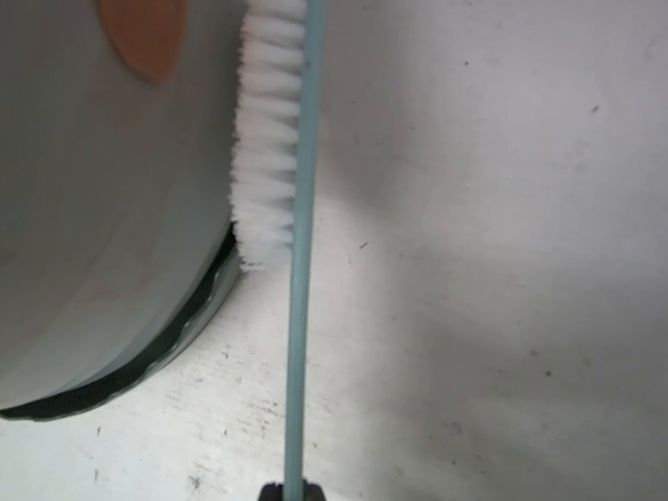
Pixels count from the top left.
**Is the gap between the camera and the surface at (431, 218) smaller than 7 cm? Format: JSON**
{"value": false}

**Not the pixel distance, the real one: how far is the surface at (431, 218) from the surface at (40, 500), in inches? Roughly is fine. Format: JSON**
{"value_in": 8}

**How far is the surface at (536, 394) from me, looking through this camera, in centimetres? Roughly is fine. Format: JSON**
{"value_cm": 12}

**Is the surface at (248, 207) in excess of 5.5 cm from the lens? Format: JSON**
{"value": true}

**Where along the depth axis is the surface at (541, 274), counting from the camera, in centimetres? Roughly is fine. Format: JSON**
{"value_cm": 13}

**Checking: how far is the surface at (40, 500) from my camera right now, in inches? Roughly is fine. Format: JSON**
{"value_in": 6}

